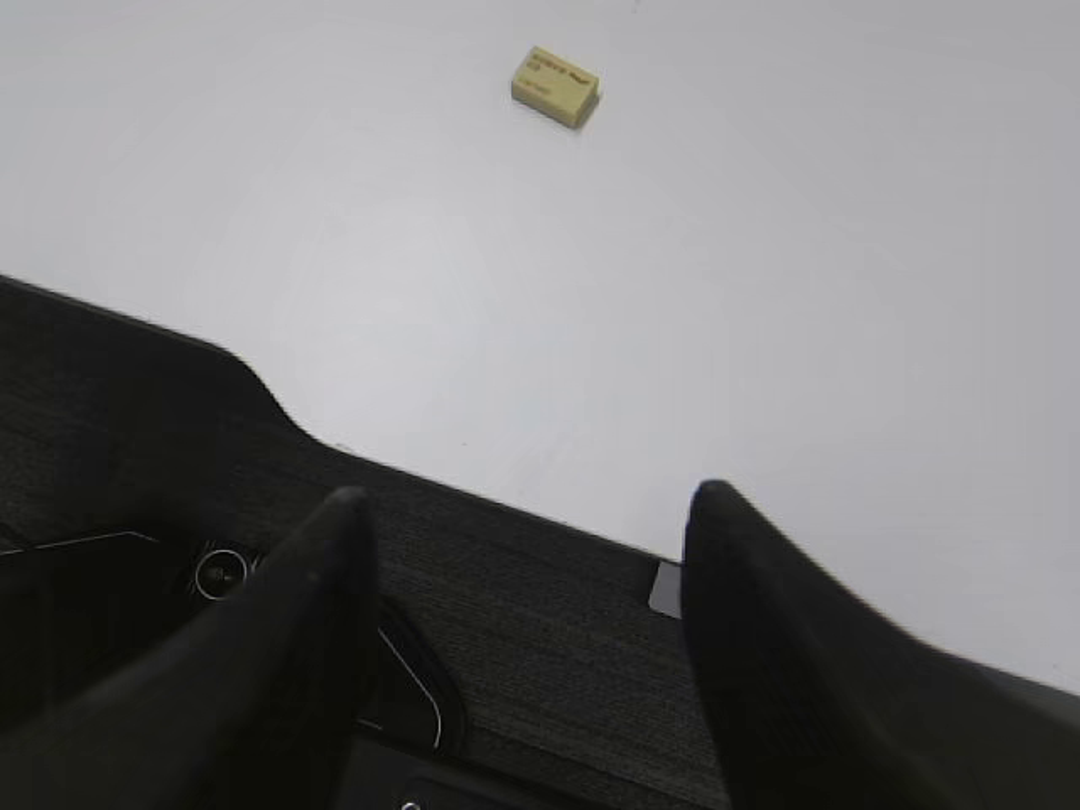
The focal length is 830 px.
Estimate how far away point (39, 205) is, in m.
0.339
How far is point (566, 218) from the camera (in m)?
0.344
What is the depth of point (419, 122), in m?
0.354
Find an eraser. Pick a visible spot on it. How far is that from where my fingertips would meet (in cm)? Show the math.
Where the fingertips would meet: at (535, 547), depth ≈ 12.1 cm
Eraser: at (552, 85), depth ≈ 34.8 cm
Forward = object depth - fingertip depth = 34.8 - 12.1 = 22.7 cm
Right of the fingertips ≈ 0.5 cm
Down from the fingertips ≈ -14.6 cm
Total distance = √(forward² + right² + down²) = √(22.7² + 0.5² + (-14.6)²) = 27.0 cm
